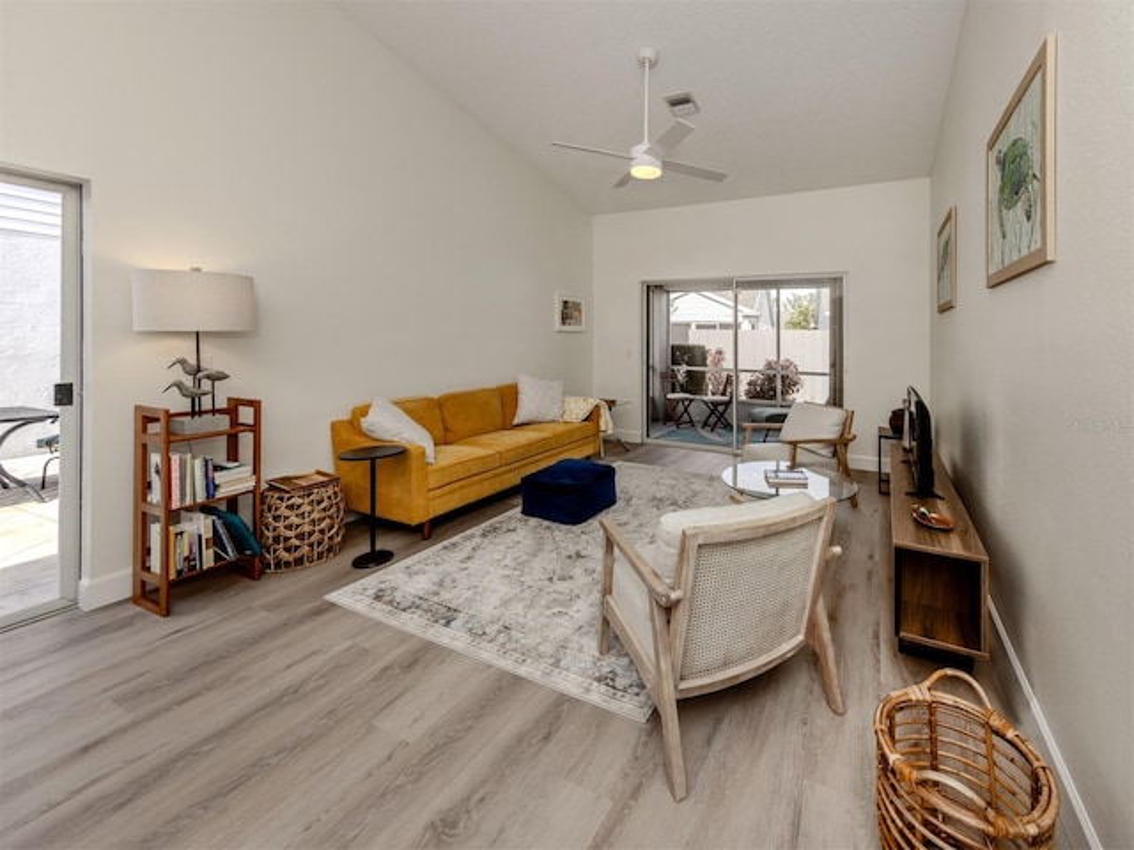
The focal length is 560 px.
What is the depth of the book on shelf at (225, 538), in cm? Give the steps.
Endpoints: (212, 515), (233, 562)
Actual span: about 28.7 cm
Span in the image = sqrt((233 - 212)^2 + (562 - 515)^2) = 51 px
Distance = focal length * actual span / span in the image = 560 * 28.7 / 51 = 315.1 cm
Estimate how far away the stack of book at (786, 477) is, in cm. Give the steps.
Endpoints: (764, 477), (808, 479)
Actual span: about 29.7 cm
Span in the image = sqrt((808 - 764)^2 + (479 - 477)^2) = 44 px
Distance = focal length * actual span / span in the image = 560 * 29.7 / 44 = 378.0 cm
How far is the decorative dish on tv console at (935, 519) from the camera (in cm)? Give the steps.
Endpoints: (911, 511), (953, 528)
Actual span: about 19.7 cm
Span in the image = sqrt((953 - 911)^2 + (528 - 511)^2) = 45 px
Distance = focal length * actual span / span in the image = 560 * 19.7 / 45 = 245.2 cm
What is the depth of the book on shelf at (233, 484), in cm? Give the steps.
Endpoints: (215, 489), (255, 483)
Actual span: about 22.8 cm
Span in the image = sqrt((255 - 215)^2 + (489 - 483)^2) = 40 px
Distance = focal length * actual span / span in the image = 560 * 22.8 / 40 = 319.2 cm
